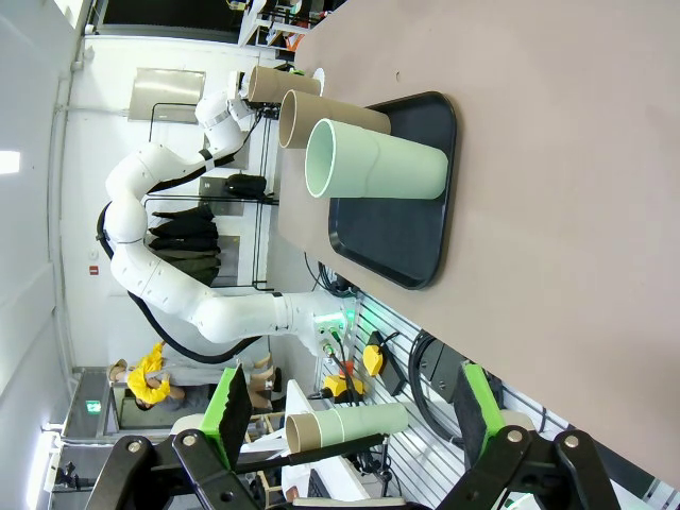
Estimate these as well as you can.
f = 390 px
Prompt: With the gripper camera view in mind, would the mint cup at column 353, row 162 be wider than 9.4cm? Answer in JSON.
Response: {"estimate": false}

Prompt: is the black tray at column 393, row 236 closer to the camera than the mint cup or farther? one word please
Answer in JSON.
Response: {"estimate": "farther"}

